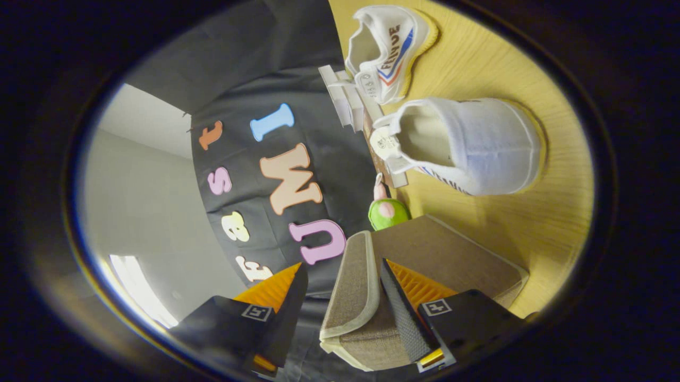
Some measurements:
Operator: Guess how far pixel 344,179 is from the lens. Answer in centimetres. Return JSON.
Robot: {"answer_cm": 93.5}
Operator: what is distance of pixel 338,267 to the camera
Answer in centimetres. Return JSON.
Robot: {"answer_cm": 102.9}
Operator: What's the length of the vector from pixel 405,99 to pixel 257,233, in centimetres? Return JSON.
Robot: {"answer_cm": 120.7}
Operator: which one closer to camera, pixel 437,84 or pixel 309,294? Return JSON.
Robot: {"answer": "pixel 437,84"}
